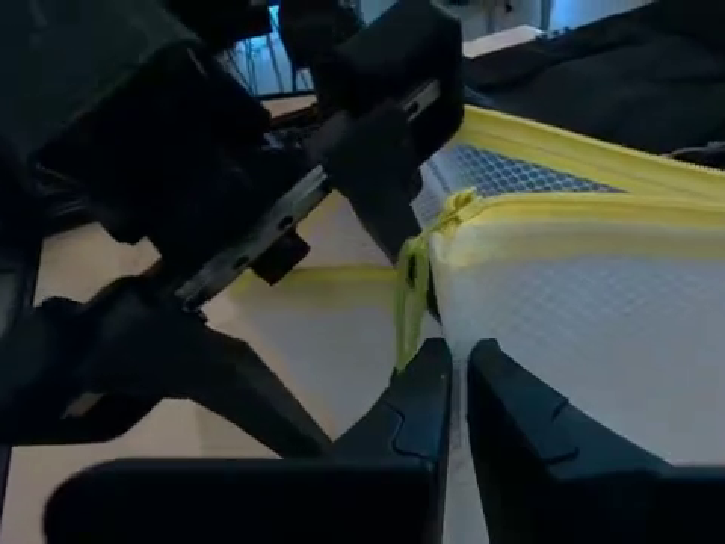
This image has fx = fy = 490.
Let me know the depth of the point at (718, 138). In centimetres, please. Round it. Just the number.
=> 37
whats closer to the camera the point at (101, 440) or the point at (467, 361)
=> point at (467, 361)
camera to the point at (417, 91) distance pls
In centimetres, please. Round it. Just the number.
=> 17
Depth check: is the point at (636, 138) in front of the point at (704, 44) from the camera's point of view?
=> yes
